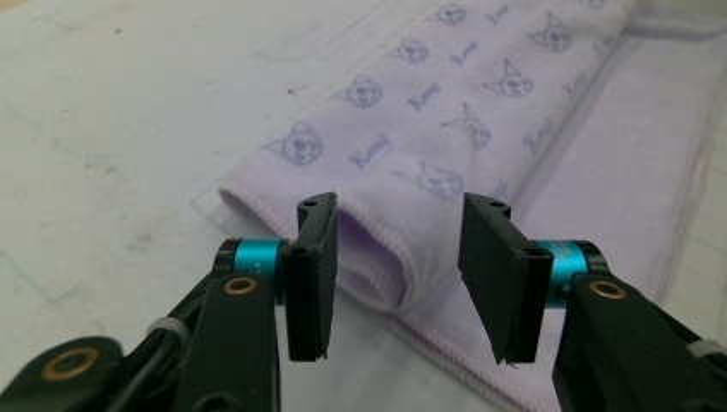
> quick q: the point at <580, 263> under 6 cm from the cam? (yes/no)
no
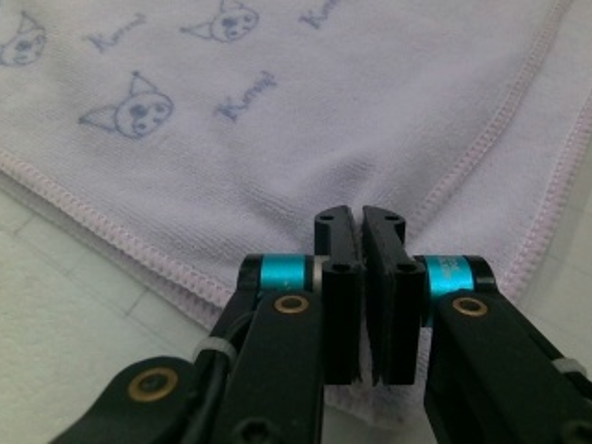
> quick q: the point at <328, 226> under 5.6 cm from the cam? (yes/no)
no
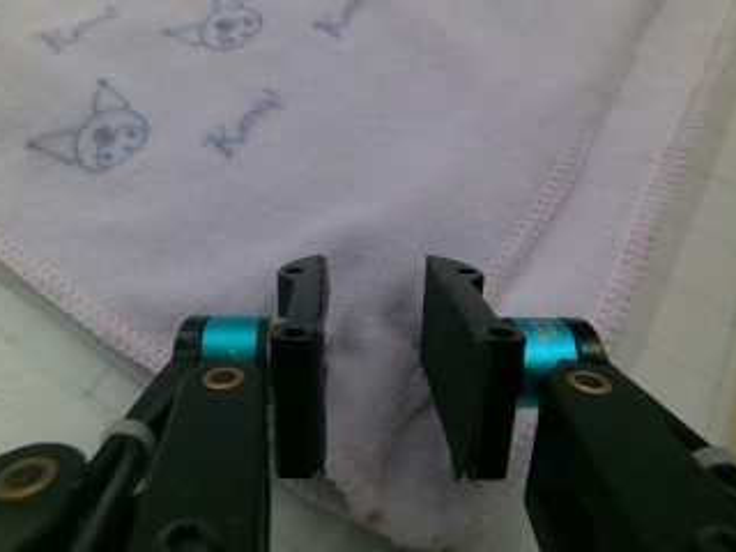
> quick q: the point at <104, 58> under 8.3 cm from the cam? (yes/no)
no
